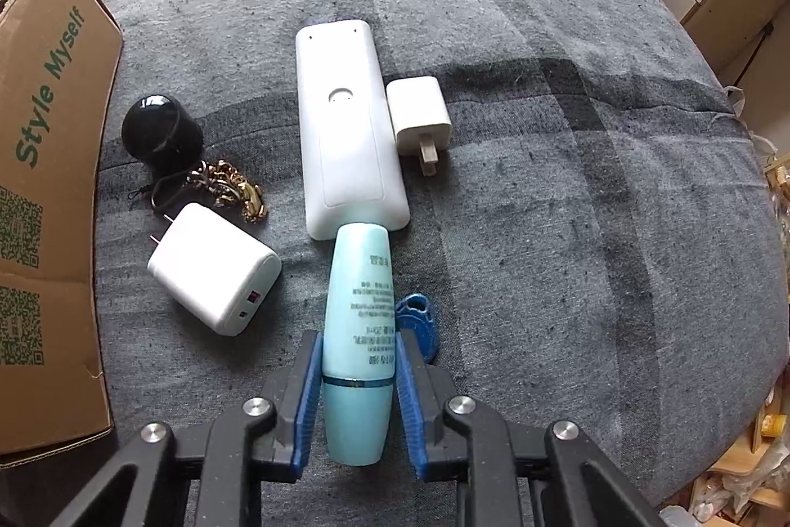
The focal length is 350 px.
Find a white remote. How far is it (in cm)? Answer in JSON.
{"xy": [351, 161], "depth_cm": 14.9}
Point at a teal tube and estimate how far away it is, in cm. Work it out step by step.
Pixel: (357, 357)
Edges: (323, 344), (394, 344)
Span in pixels = 394 − 323 = 71 px
Real span ≈ 2.4 cm
Depth = focal length × real span ÷ span in pixels = 350 × 2.4 ÷ 71 = 11.8 cm
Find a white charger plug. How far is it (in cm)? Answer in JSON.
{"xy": [210, 265], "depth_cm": 13.6}
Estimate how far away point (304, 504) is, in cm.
12.6
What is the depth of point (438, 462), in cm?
6.7
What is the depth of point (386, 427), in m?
0.113
